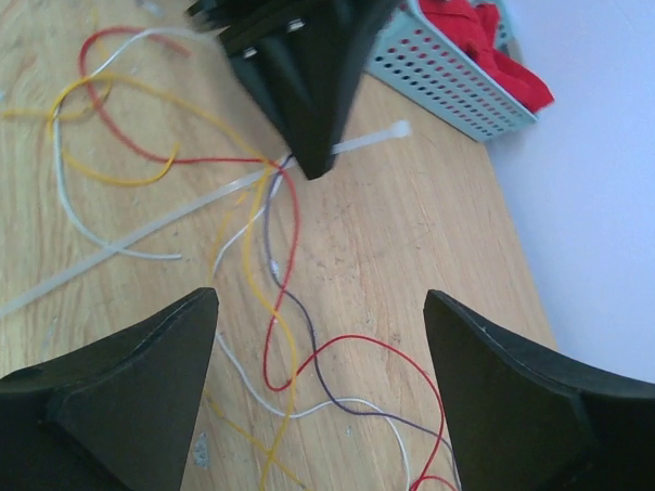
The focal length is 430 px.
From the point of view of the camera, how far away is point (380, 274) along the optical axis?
36.2cm

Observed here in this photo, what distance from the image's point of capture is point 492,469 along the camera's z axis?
3.52 inches

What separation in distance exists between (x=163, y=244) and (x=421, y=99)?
14.42 inches

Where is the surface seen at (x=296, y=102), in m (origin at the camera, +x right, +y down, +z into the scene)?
(-0.016, -0.072, 0.216)

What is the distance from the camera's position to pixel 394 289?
368 millimetres

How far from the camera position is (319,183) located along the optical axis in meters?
0.34

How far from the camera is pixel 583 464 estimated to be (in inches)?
2.38

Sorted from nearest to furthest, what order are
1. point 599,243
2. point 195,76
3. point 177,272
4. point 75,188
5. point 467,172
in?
point 75,188
point 177,272
point 195,76
point 467,172
point 599,243

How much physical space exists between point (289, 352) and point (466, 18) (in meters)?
0.47

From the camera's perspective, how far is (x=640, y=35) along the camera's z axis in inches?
20.47

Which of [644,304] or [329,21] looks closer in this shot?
[329,21]

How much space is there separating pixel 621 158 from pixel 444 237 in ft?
0.99

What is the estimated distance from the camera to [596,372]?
81 millimetres

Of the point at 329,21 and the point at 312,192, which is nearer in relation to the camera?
the point at 329,21

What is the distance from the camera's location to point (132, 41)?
26.4 centimetres

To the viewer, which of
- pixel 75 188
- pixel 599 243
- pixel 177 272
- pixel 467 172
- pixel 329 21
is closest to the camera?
pixel 329 21

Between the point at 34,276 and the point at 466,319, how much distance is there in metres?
0.18

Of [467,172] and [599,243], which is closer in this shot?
[467,172]

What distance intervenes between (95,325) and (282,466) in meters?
0.13

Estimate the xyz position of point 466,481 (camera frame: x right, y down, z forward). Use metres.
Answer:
(0.035, 0.060, 0.106)

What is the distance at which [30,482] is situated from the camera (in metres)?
0.06

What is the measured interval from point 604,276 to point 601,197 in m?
0.11

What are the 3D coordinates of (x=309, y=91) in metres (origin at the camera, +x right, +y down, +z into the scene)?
(-0.009, -0.076, 0.210)
